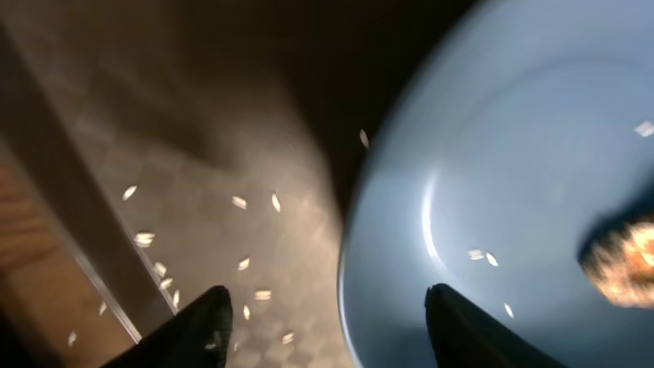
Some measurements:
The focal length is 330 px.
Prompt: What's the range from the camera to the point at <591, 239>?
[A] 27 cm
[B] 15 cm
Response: B

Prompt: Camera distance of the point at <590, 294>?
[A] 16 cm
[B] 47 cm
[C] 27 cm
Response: A

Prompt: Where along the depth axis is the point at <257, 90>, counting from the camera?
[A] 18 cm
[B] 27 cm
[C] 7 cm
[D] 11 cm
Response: D

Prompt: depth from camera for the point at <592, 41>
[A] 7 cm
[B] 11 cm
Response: B

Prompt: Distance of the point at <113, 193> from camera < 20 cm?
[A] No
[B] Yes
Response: B

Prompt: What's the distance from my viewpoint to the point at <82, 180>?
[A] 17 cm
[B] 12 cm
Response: B

